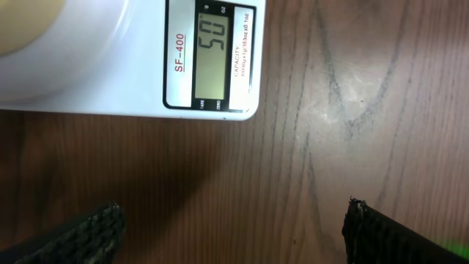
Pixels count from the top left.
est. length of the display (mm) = 51
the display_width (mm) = 19
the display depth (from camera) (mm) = 148
